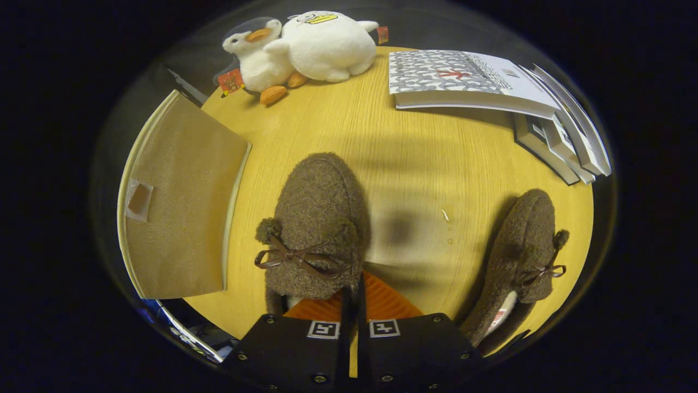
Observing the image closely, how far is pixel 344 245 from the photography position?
0.118 m

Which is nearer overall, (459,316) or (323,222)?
(323,222)

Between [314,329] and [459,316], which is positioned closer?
[314,329]

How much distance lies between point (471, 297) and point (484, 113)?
29.4 cm

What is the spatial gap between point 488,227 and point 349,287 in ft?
0.560

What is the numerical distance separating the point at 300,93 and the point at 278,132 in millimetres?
101

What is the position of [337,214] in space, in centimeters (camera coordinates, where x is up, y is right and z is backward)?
(-0.9, -1.2, -12.8)

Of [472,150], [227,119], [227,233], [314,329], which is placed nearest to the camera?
[314,329]

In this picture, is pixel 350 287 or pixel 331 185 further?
pixel 331 185

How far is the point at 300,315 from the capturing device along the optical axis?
7.9 cm

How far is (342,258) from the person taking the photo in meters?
0.115

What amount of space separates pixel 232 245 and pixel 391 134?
0.284 metres

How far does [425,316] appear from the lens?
68 mm

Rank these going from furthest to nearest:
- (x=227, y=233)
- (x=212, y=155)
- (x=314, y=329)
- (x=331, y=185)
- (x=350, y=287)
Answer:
1. (x=227, y=233)
2. (x=212, y=155)
3. (x=331, y=185)
4. (x=350, y=287)
5. (x=314, y=329)

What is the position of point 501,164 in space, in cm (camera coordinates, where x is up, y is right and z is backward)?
(6.0, 19.3, -17.1)

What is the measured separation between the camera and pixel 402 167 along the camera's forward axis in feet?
0.635

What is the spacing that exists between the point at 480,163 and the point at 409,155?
0.309ft

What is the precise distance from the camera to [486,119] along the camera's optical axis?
0.184 m

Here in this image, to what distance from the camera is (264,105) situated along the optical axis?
10.07 inches

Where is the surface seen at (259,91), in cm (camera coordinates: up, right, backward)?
(22.2, -16.5, -21.8)

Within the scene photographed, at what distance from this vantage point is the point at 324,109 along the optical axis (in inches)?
8.96

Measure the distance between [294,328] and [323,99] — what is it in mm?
307

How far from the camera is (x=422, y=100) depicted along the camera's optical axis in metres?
0.174
